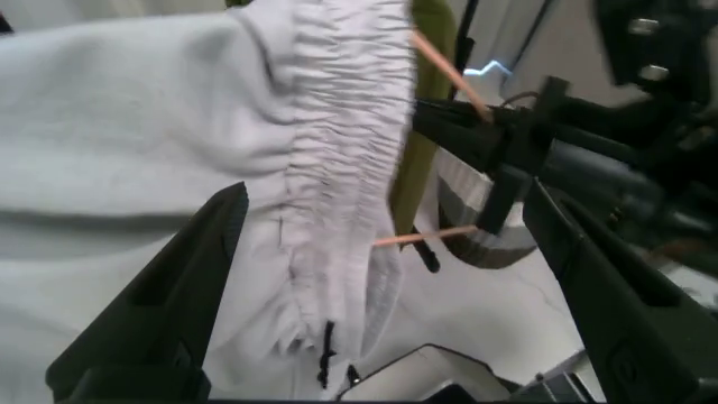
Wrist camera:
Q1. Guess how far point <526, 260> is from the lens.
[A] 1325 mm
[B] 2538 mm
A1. A

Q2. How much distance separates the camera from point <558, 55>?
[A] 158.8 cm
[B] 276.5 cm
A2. A

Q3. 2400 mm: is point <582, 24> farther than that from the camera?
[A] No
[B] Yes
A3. A

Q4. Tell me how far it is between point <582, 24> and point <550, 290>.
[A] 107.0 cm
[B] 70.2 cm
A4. A

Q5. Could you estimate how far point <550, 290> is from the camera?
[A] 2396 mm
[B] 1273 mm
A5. B

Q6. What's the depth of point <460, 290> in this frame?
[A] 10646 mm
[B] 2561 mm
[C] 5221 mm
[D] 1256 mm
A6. D

